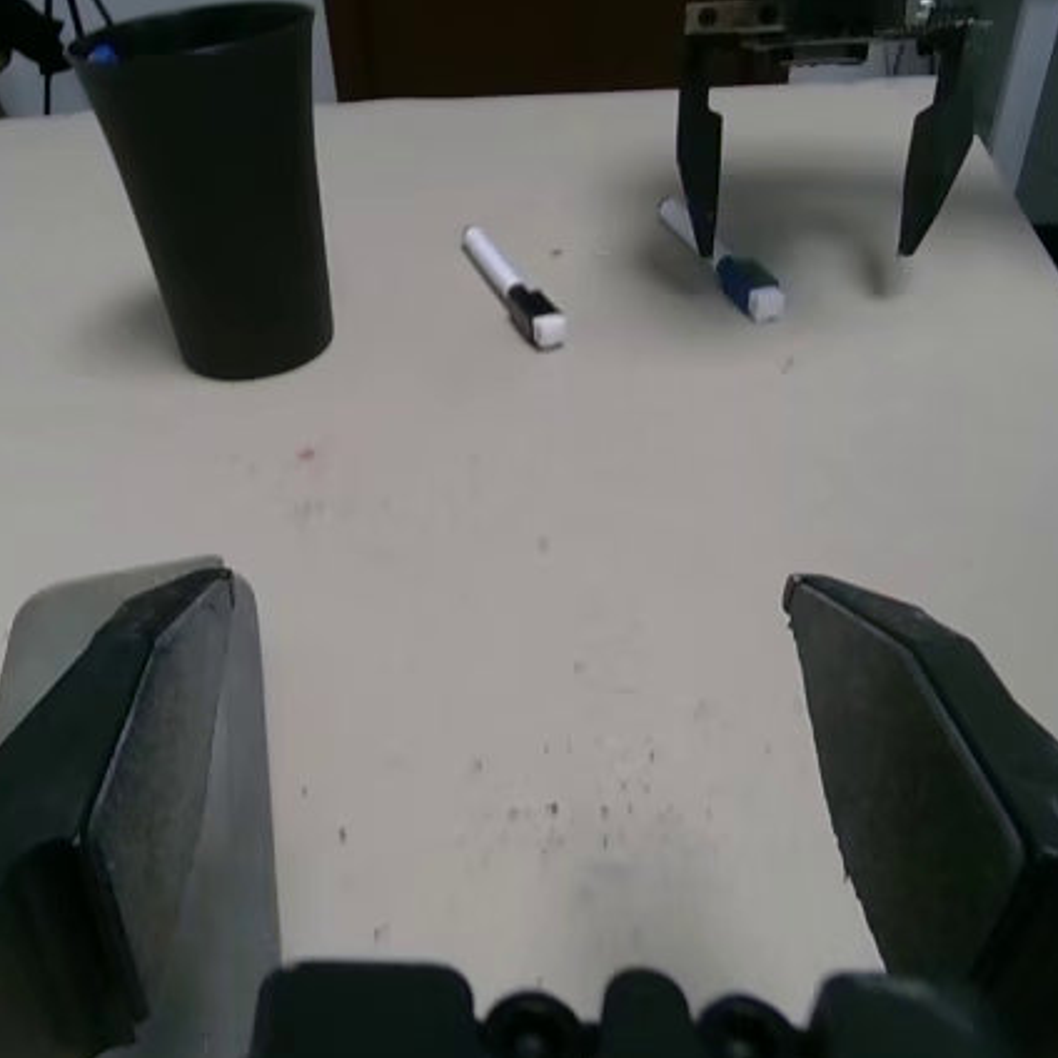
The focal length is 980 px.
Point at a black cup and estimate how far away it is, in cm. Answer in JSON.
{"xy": [200, 93], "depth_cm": 28.9}
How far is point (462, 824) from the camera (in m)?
0.198
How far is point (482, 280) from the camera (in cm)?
40.7
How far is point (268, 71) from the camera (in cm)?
29.5
